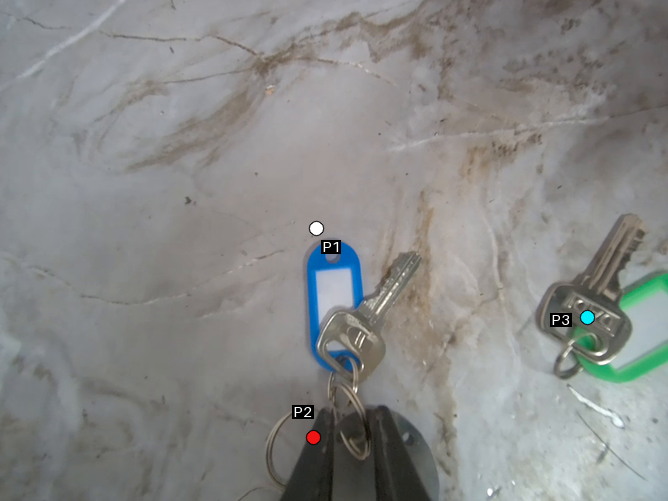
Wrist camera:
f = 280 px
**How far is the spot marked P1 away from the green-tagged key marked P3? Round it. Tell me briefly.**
approx 11cm

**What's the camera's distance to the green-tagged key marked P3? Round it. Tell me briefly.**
About 9cm from the camera.

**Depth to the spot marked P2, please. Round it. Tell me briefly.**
8cm.

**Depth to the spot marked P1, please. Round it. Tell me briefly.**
12cm or so.

